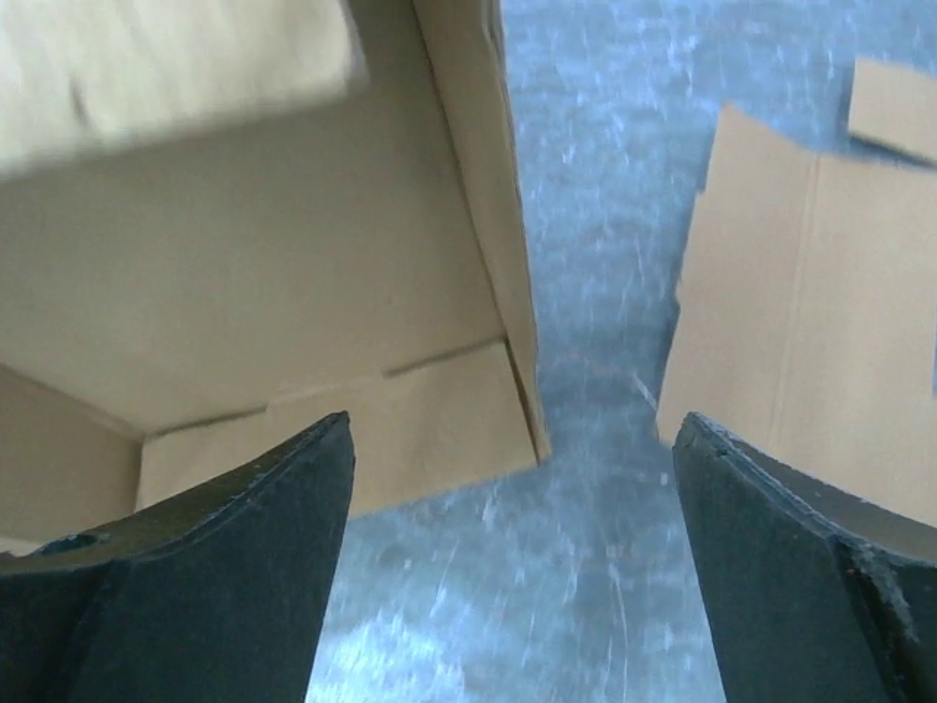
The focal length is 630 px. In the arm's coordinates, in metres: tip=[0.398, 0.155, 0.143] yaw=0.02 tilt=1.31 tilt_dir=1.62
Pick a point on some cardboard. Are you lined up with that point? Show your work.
Cardboard: pixel (830, 235)
Where the gripper would land if lowered straight down: (543, 520)
Error right in the image ≈ 0.141 m
Error up in the image ≈ 0.131 m
Image right, in the arm's axes = (cos(yaw), sin(yaw)) = (cos(0.02), sin(0.02)) = (1.000, 0.020)
Image up, in the arm's axes = (-sin(yaw), cos(yaw)) = (-0.020, 1.000)
Move = error right × image right + error up × image up = 0.141 × (1.000, 0.020) + 0.131 × (-0.020, 1.000) = (0.138, 0.134) m
Goal = tip + move = (0.398, 0.155) + (0.138, 0.134) = (0.536, 0.289) m
Distance to move = √(0.138² + 0.134²) = 0.192 m
Lined up (within 0.02 m)? 0.192 ≥ 0.02, so no
